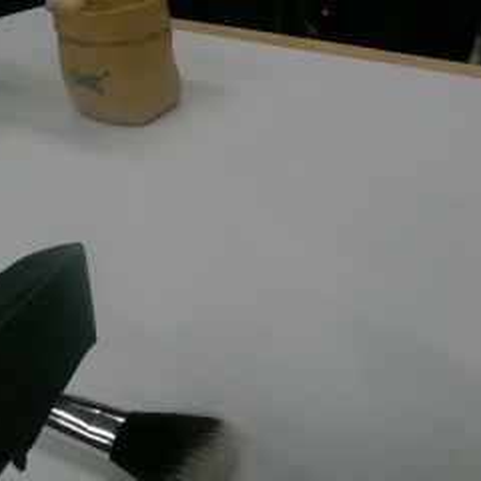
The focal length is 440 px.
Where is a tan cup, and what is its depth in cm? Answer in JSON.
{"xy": [115, 35], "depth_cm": 27.1}
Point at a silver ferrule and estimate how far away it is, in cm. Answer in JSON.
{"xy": [83, 421], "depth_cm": 13.9}
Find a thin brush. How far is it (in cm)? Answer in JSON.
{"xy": [169, 445], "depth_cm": 12.6}
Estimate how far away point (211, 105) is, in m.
0.337
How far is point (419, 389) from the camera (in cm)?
15.4
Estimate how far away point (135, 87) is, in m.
0.296
